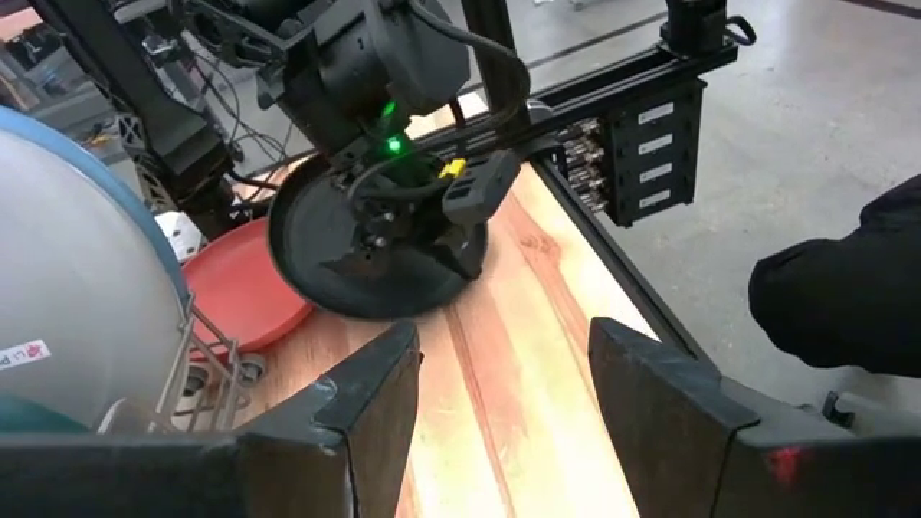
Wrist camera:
[request] Could you estimate how far the black plate located at (338, 266) is from the fingertips of the gripper?
[reply] roughly 23.9 centimeters
